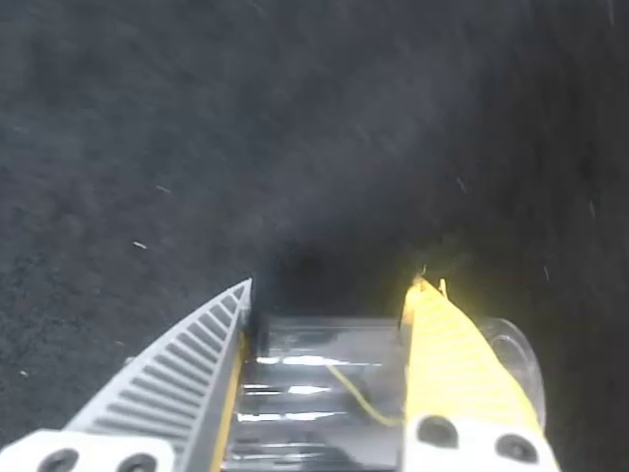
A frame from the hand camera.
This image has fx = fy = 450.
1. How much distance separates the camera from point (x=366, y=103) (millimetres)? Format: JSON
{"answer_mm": 132}
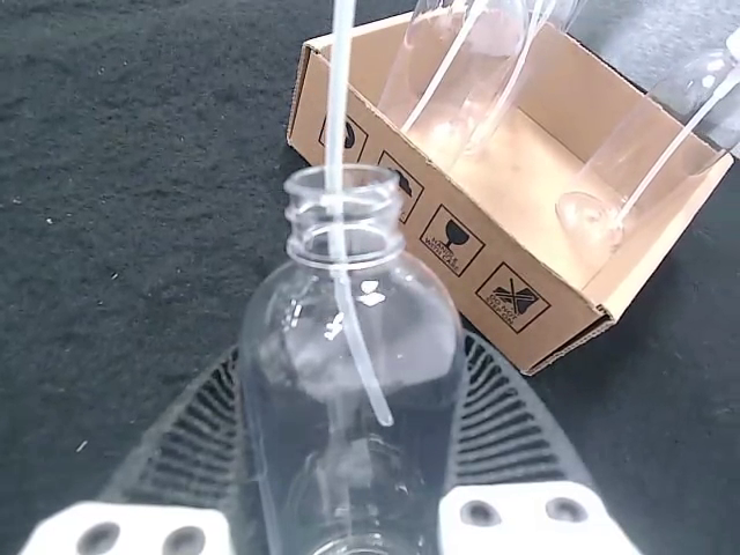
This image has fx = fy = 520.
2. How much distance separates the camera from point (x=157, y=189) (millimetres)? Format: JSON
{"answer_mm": 210}
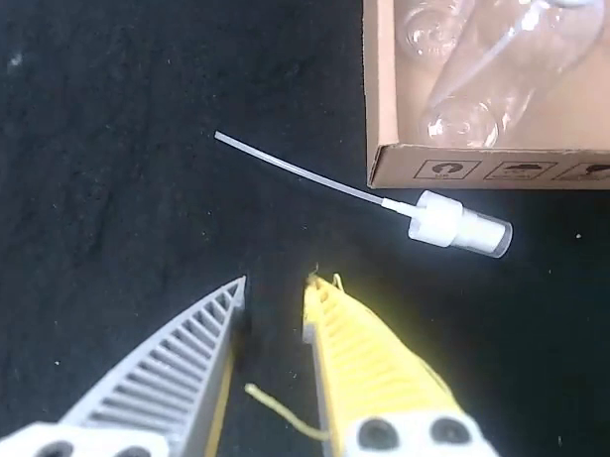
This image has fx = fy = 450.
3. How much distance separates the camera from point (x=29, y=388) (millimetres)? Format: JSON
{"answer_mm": 212}
